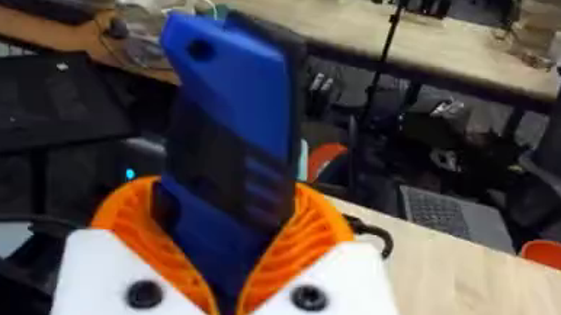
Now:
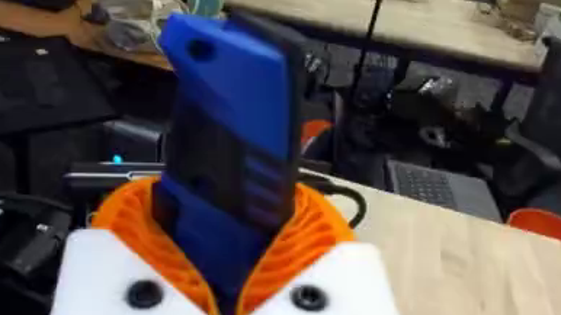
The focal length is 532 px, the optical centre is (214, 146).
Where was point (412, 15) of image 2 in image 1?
[426, 38]
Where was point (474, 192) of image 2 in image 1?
[488, 221]
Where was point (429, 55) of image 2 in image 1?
[442, 79]
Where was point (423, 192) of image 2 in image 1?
[436, 219]
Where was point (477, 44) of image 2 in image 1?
[490, 69]
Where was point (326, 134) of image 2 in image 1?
[341, 158]
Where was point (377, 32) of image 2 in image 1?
[391, 55]
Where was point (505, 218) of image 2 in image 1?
[518, 250]
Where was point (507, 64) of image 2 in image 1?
[522, 91]
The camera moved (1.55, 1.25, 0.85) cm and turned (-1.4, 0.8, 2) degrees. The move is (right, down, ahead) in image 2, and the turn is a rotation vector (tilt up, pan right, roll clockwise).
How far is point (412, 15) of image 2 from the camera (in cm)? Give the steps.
Same point in image 1: (426, 38)
Lens distortion: small
Corrected for the turn = (426, 38) rotated by (1.4, -0.8, -2) degrees = (414, 18)
Parallax in y = 18 − 15 = 3 px, too small to triangulate
Depth ≈ 208.1 cm
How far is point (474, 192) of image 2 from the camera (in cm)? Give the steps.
Same point in image 1: (488, 221)
Lens distortion: small
Corrected for the turn = (488, 221) rotated by (1.4, -0.8, -2) degrees = (480, 198)
Parallax in x = 480 − 474 = 6 px, too small to triangulate
Depth ≈ 115.0 cm
